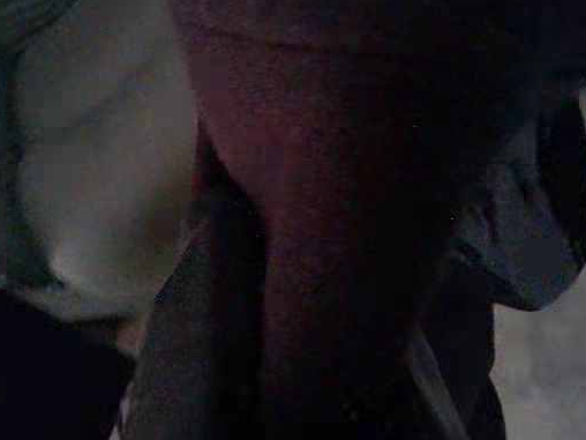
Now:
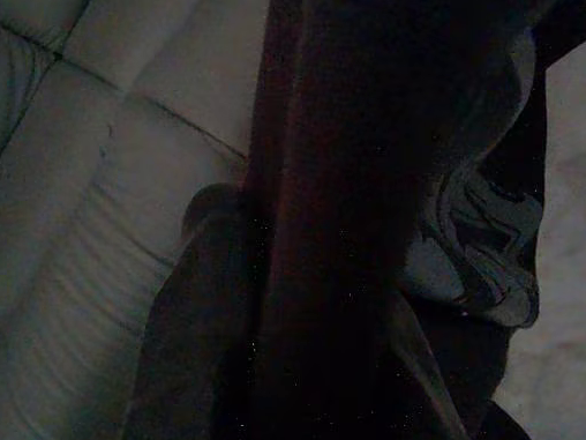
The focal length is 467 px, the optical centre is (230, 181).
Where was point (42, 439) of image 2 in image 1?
[116, 219]
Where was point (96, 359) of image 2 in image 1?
[182, 164]
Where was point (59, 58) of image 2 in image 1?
out of view
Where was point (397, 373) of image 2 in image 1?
on the gripper
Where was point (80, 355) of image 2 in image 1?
[168, 155]
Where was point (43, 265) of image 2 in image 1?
[145, 64]
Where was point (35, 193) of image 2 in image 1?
out of view
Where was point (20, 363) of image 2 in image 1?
[108, 148]
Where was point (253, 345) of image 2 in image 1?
on the gripper
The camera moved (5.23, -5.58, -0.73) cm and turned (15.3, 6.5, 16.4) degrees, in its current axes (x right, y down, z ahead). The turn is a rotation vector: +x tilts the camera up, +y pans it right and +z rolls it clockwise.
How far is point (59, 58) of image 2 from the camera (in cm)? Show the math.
In image 1: out of view, so can't triangulate
Estimated depth ≈ 83.2 cm
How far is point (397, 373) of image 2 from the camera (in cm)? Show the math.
In image 1: it moves with the camera, so can't triangulate
Estimated depth ≈ 6.1 cm
